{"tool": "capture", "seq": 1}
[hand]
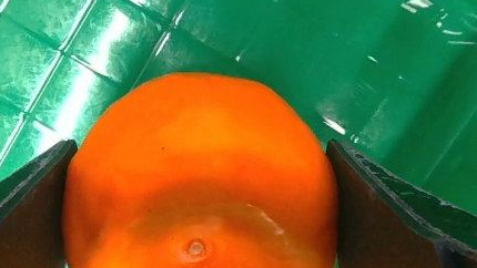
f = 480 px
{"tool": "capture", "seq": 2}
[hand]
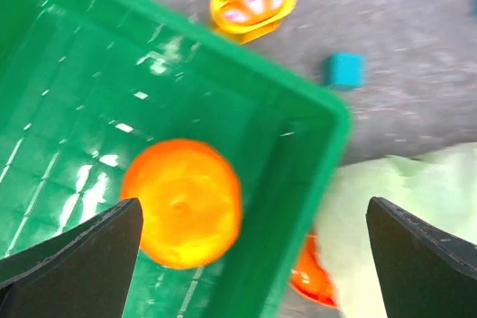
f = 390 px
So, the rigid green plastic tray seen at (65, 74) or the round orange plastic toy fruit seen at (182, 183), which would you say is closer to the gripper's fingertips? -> the round orange plastic toy fruit
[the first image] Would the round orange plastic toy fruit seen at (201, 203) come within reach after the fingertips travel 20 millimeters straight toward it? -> nope
